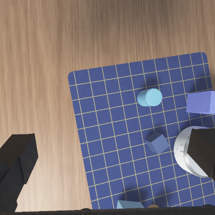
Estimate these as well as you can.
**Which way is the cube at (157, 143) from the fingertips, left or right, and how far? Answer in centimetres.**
9.5 cm to the right

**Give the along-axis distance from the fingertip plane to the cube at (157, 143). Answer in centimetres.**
~13.7 cm

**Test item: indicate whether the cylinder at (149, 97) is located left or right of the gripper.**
right

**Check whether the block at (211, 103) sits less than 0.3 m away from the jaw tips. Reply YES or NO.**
YES

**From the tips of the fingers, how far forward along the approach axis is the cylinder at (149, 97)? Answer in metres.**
~0.152 m

